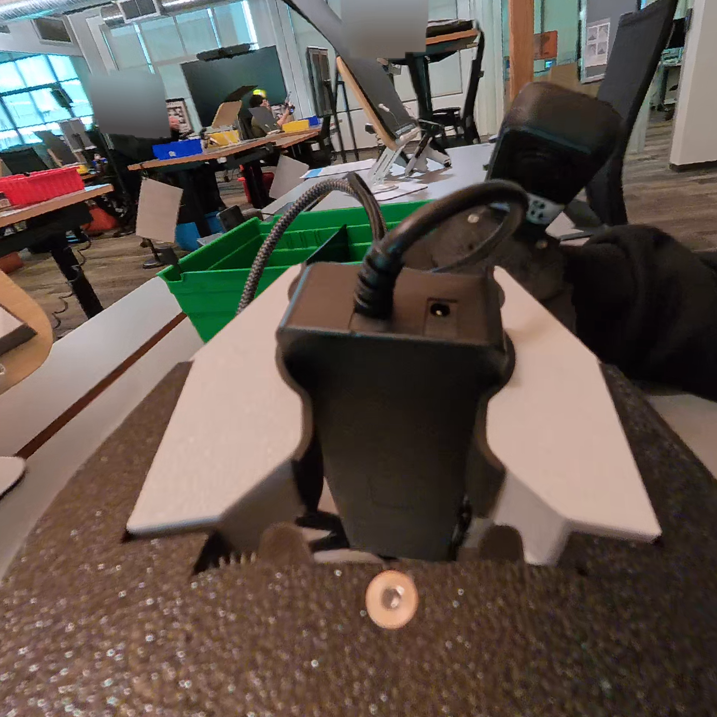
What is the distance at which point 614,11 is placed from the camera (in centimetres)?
127.4

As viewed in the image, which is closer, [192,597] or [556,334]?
[192,597]

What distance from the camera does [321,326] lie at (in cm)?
8.4

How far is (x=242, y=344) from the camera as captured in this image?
0.330ft

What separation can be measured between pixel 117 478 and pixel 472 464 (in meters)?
0.060

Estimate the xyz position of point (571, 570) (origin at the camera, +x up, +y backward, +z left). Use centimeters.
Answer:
(-3.0, -6.2, -3.1)

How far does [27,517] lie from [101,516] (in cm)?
35.9

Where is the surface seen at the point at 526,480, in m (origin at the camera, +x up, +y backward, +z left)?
(-0.019, -0.068, -0.028)

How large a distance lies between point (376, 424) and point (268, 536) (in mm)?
37

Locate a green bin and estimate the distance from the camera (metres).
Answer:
[220,284], 0.442 metres

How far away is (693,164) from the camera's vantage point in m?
3.238

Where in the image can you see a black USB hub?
[393, 408]

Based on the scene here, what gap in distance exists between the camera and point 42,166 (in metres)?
5.084

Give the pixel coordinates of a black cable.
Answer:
(432, 212)

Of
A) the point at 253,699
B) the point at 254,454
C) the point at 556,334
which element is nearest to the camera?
the point at 253,699

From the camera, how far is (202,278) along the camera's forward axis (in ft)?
1.456

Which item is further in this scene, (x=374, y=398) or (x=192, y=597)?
(x=374, y=398)

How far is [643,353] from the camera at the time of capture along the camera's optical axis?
0.294 m

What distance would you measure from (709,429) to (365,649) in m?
0.326

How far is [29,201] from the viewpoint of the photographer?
6.030ft
